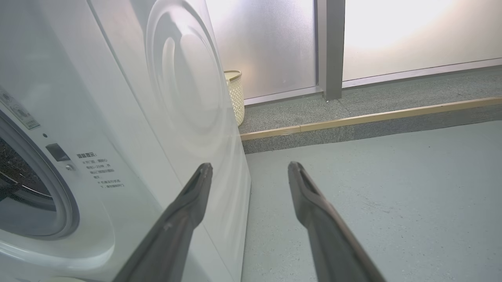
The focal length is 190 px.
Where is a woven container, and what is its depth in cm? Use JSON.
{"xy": [232, 77], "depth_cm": 82.9}
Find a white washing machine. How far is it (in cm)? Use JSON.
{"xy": [117, 118], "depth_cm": 18.3}
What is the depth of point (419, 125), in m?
0.864
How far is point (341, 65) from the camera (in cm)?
96.2
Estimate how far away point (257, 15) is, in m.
0.935
